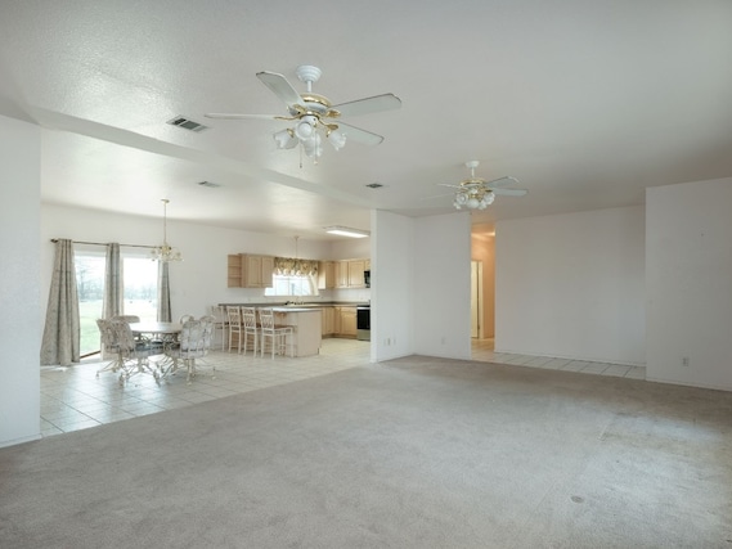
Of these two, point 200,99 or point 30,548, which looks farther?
point 200,99

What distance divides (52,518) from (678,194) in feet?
23.9

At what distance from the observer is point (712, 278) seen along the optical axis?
5.32m

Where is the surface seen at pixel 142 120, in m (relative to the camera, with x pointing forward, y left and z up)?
(3.49, 1.89, 1.30)

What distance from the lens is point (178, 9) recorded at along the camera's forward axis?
2087 mm

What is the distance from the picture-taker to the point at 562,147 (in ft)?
13.5

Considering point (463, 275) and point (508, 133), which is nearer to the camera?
point (508, 133)

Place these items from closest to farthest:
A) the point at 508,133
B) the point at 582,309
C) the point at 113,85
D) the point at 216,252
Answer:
the point at 113,85 → the point at 508,133 → the point at 582,309 → the point at 216,252

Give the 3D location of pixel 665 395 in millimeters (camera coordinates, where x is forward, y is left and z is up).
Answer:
(4979, -3645, -1469)

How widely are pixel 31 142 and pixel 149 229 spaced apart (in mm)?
5108

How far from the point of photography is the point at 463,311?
24.8 feet

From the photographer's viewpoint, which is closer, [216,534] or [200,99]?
[216,534]

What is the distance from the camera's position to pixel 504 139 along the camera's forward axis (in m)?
3.91

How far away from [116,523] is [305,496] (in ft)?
3.39

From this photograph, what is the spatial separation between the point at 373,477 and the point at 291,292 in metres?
8.80

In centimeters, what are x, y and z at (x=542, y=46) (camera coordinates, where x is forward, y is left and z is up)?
(241, -104, 134)

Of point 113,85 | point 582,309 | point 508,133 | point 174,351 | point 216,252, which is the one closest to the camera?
point 113,85

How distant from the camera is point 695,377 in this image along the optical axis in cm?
546

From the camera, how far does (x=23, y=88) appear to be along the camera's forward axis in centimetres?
293

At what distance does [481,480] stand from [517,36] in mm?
2770

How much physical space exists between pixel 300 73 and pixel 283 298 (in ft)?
28.9

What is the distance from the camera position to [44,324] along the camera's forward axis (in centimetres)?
690

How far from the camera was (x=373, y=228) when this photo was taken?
7.41 meters
